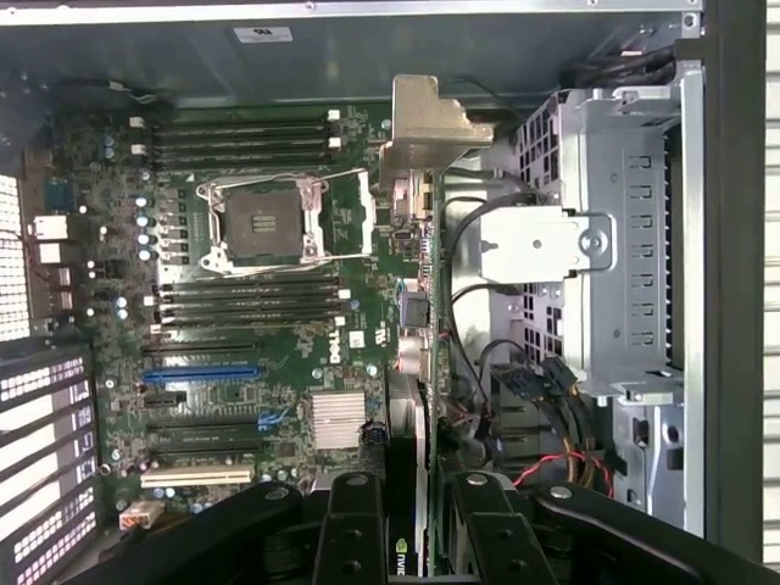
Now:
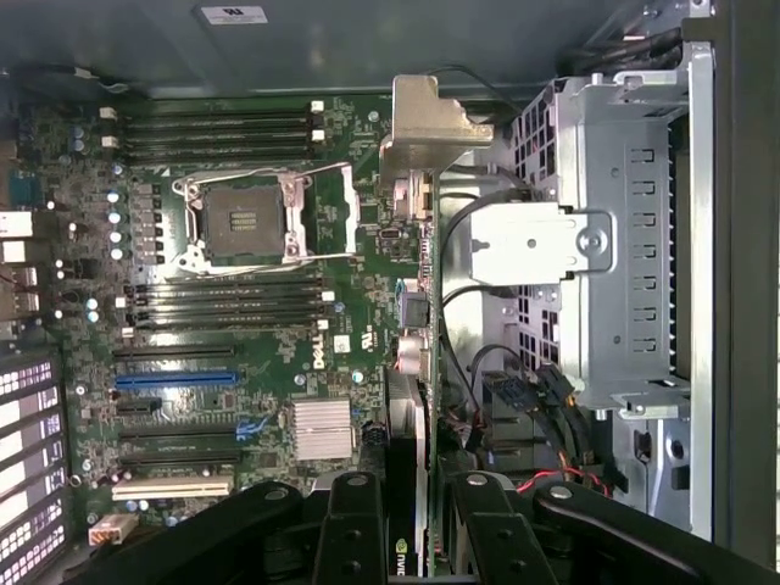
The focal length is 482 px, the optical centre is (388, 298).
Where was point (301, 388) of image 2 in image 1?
[318, 381]
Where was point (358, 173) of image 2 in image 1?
[372, 178]
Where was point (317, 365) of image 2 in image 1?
[333, 359]
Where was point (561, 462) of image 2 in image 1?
[565, 448]
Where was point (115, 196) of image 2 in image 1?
[143, 201]
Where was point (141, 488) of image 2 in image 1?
[168, 476]
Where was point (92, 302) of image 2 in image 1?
[121, 301]
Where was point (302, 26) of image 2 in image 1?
[325, 44]
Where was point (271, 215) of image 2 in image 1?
[289, 217]
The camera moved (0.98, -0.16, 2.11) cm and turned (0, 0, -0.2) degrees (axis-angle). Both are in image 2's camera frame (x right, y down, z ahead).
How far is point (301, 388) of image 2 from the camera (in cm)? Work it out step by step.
In image 1: (318, 381)
Lens distortion: small
Without the rotation = (318, 381) rotated by (0, 0, 0.2) degrees = (318, 381)
Shift in x = 318 − 301 = 17 px
Pixels from centre = 318 − 388 = -70 px
Depth = (focal length × move right − pixels from centre × move ahead) / shift = (482 × 0.98 − (-70) × 2.11) / 17 = (472.36 − (-147.7)) / 17 = 620.06 / 17 = 36.5 cm
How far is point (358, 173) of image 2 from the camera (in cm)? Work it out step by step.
In image 1: (372, 178)
Lens distortion: small
Without the rotation = (372, 178) rotated by (0, 0, 0.2) degrees = (372, 178)
Shift in x = 372 − 358 = 14 px
Pixels from centre = 372 − 388 = -16 px
Depth = (focal length × move right − pixels from centre × move ahead) / shift = (482 × 0.98 − (-16) × 2.11) / 14 = (472.36 − (-33.76)) / 14 = 506.12 / 14 = 36.2 cm
